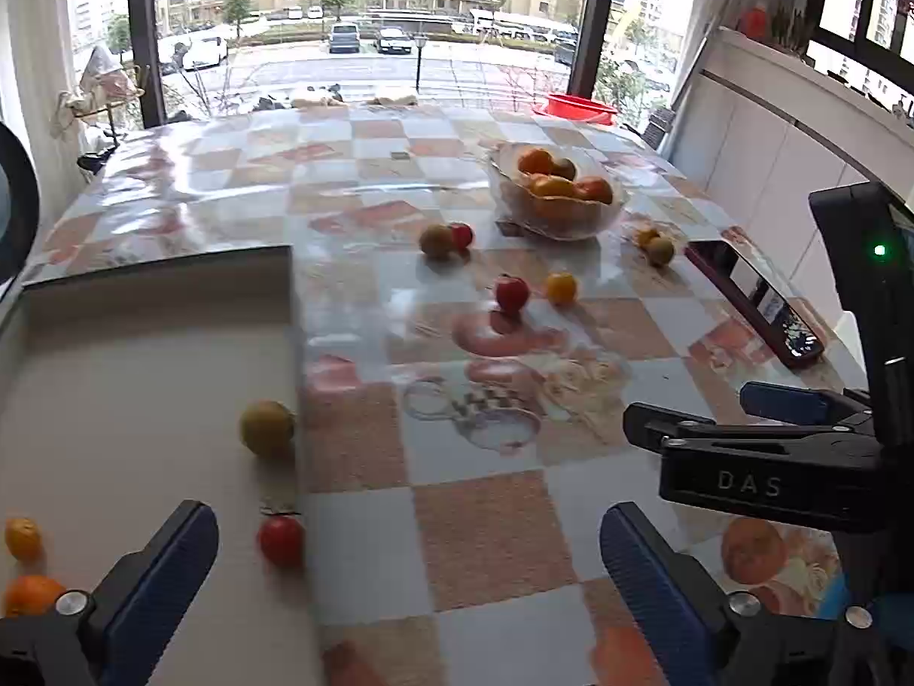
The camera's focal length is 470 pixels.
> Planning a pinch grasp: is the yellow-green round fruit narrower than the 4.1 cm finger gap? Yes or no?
Yes.
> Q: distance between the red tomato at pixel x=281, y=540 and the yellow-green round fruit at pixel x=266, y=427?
5.3 cm.
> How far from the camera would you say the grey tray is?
22.8 cm.
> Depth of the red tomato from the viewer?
17.0 cm.
